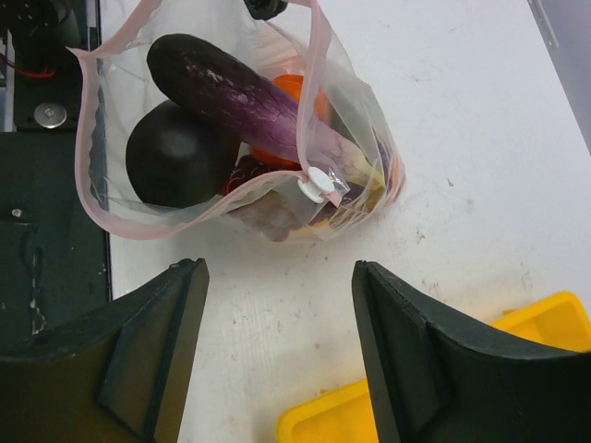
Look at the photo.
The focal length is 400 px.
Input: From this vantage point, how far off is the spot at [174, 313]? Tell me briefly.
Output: From the lens, the spot at [174, 313] is about 0.111 m away.
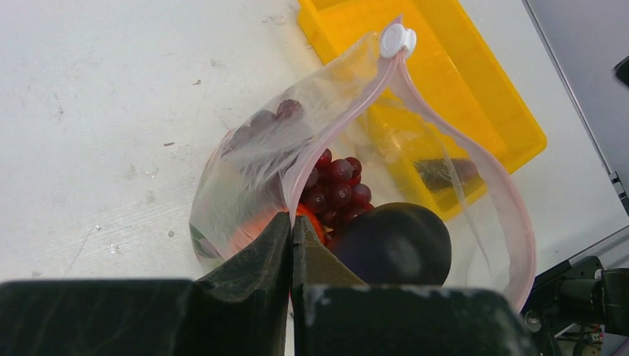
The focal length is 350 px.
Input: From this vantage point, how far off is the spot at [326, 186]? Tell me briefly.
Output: From the lens, the spot at [326, 186] is about 0.267 m away.
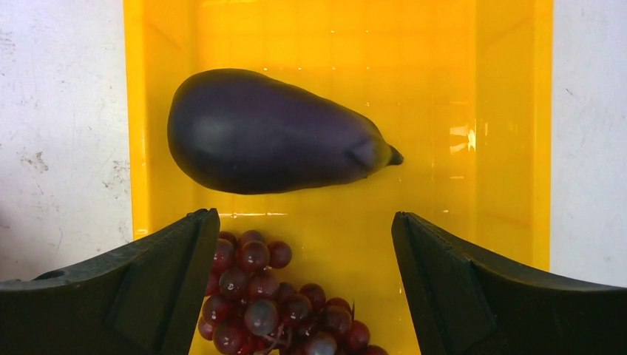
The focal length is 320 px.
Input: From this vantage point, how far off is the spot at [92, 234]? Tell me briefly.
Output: From the lens, the spot at [92, 234] is about 0.247 m away.
